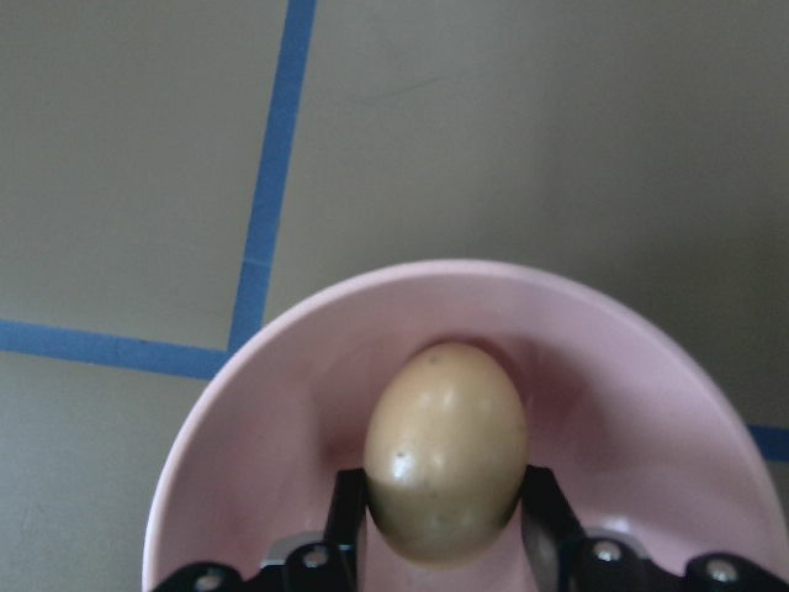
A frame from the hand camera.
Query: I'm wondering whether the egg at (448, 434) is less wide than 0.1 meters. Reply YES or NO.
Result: YES
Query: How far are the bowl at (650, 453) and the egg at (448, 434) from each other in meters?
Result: 0.055 meters
